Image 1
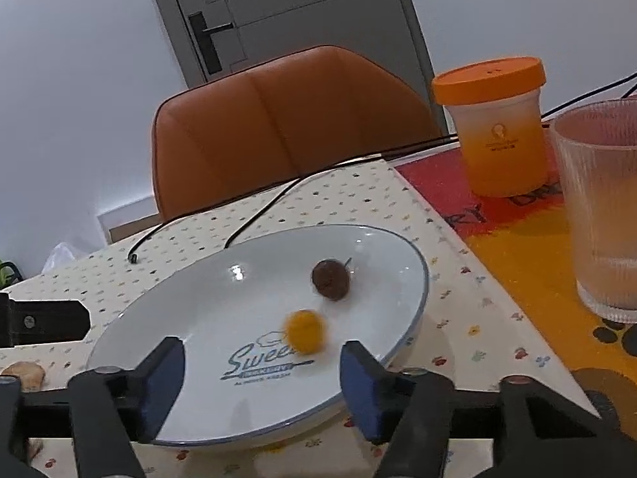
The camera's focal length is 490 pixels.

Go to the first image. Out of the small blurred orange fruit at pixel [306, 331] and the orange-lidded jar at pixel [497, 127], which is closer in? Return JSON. {"estimate": "small blurred orange fruit"}
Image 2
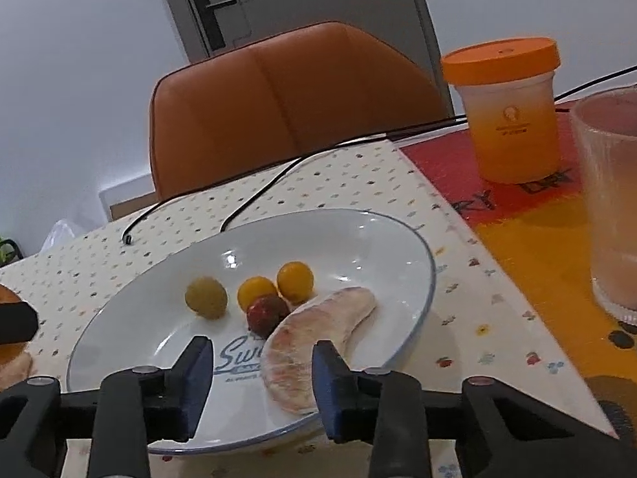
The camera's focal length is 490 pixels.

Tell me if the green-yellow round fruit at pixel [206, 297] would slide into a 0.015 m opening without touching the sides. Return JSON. {"estimate": false}
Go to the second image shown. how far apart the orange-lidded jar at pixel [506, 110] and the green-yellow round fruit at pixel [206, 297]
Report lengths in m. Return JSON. {"estimate_m": 0.263}
